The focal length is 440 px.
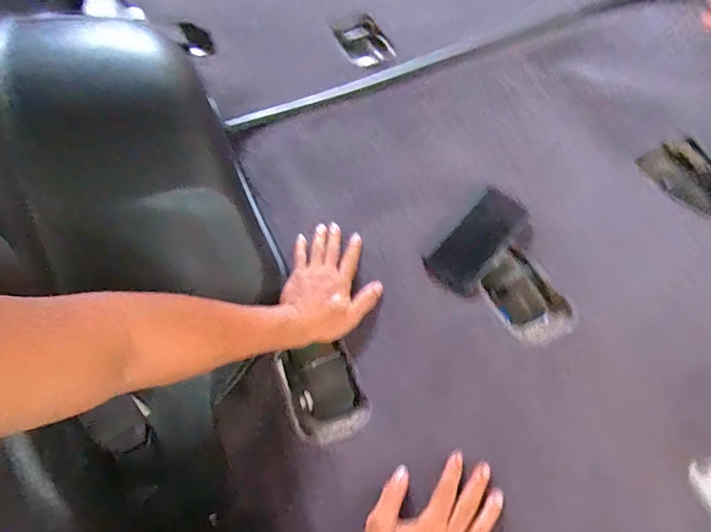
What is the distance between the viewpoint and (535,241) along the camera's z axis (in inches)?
24.93

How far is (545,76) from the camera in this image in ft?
2.558

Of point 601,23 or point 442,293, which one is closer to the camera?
point 442,293

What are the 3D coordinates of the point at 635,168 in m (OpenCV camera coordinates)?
(0.442, -0.155, 0.714)

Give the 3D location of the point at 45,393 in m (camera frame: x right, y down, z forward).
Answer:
(-0.192, 0.079, 0.269)

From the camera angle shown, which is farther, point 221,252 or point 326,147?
point 326,147

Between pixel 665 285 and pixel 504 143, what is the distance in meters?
0.312

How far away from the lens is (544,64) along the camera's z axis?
782 millimetres

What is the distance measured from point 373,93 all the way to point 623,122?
1.389 feet

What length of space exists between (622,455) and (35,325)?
1.910 feet

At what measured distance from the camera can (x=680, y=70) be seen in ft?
2.517

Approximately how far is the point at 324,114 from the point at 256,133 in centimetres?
11.6

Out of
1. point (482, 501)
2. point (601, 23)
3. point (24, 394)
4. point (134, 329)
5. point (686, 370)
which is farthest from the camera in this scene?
point (601, 23)

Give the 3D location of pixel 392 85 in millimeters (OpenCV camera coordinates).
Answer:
(62, -308, 755)

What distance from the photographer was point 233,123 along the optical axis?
0.716m

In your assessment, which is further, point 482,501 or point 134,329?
point 482,501

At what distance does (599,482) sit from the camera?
1.639 feet

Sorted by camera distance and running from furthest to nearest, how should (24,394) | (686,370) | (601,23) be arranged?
(601,23), (686,370), (24,394)

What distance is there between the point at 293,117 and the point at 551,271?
0.457 meters

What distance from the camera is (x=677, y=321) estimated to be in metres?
0.572

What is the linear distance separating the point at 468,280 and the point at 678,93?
0.525m

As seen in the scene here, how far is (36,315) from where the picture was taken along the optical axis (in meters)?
0.272

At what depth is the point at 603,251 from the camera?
0.625 metres
